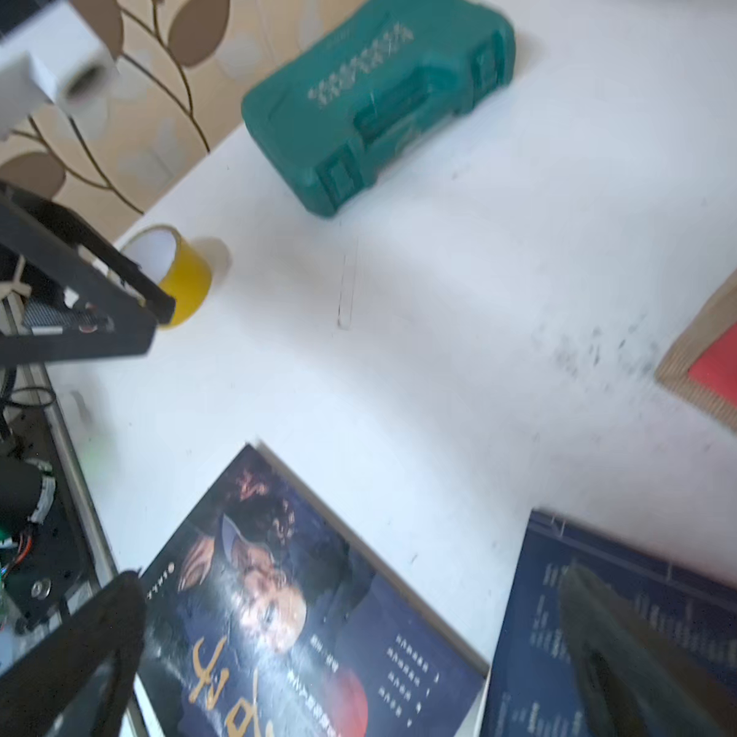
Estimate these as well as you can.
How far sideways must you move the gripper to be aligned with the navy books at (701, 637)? 16.7 cm to the right
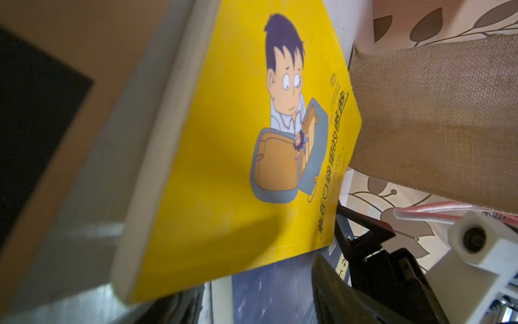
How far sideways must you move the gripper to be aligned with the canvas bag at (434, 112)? 23.1 cm to the right
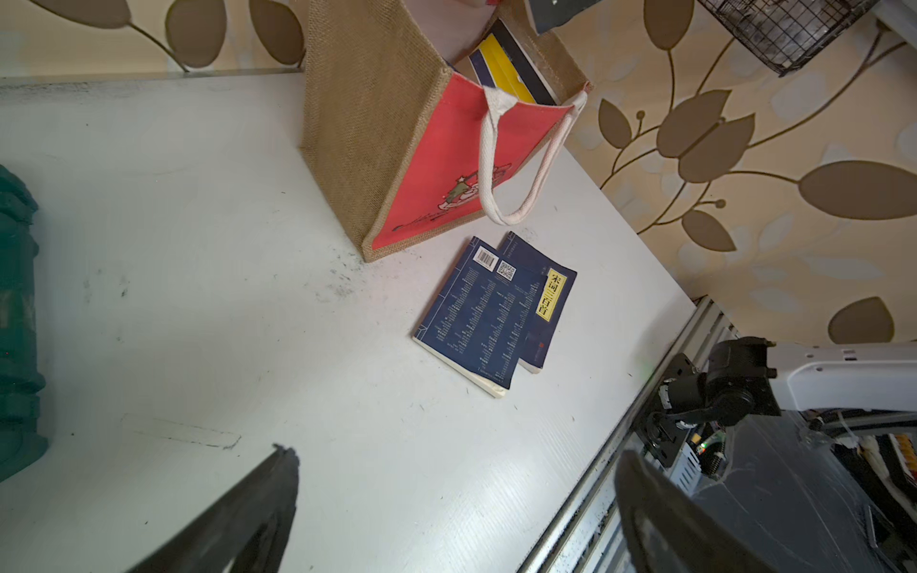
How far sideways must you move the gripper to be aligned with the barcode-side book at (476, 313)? 2.6 cm to the right
